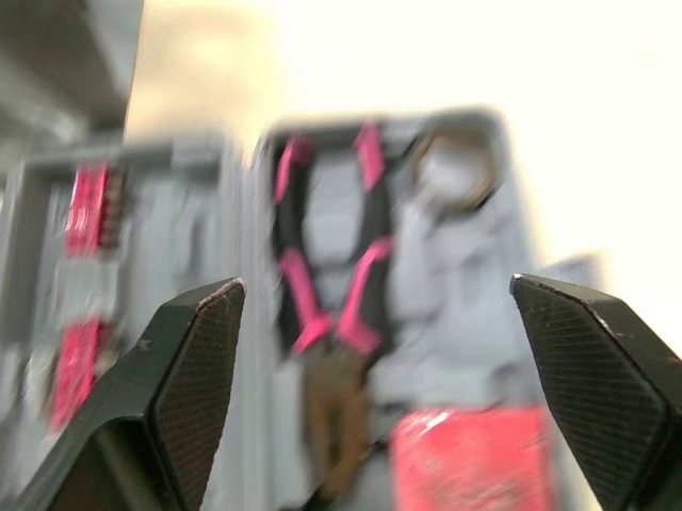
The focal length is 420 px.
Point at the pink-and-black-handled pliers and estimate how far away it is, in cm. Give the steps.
Location: (339, 346)
Opposite edges: (281, 317), (386, 308)
Size in the image = √((386 - 281)² + (317 - 308)²) = 105 px
True size ≈ 4.7 cm
Distance from the camera = focal length · true size / size in the image = 420 · 4.7 / 105 = 18.8 cm
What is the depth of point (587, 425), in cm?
7.1
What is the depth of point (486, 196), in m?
0.19
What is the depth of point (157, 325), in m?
0.07
